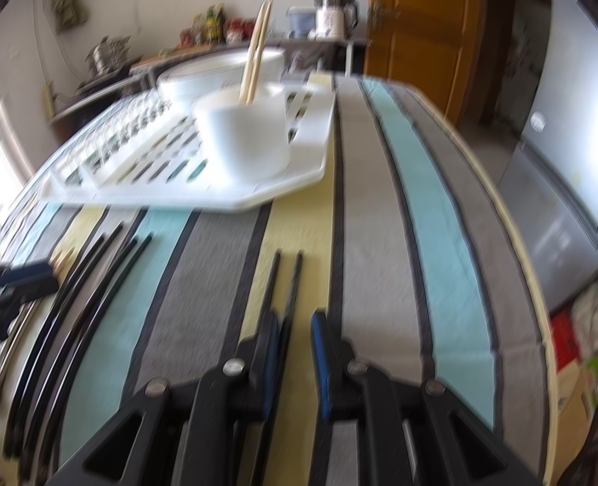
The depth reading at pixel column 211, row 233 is 0.166 m.
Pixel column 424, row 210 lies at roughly 0.181 m from the camera.
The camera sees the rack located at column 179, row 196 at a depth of 0.173 m.
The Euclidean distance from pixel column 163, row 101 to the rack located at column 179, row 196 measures 0.325 m.
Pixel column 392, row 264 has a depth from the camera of 0.150 m.
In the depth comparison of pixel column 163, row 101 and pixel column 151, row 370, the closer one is pixel column 151, row 370.
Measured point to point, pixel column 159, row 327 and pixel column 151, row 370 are 0.025 m apart.
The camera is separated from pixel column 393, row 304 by 0.133 m.
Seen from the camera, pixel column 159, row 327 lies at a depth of 0.122 m.
